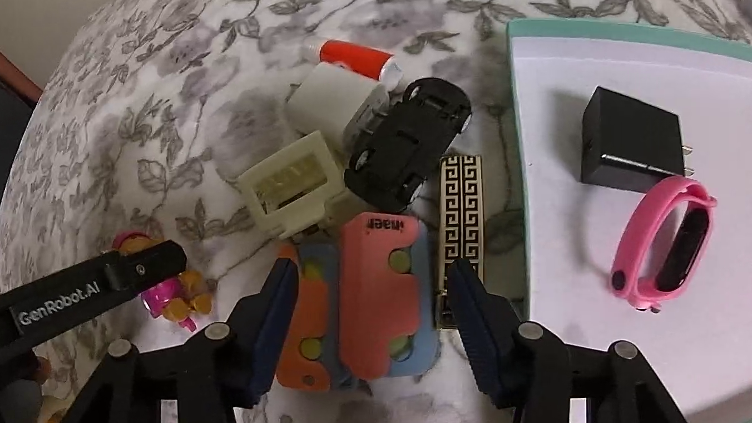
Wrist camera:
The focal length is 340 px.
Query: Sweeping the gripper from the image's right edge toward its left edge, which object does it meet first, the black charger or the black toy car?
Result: the black charger
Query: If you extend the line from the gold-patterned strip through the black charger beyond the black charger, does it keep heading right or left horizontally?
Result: right
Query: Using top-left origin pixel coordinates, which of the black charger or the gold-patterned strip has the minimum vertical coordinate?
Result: the black charger
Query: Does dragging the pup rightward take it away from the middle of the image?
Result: no
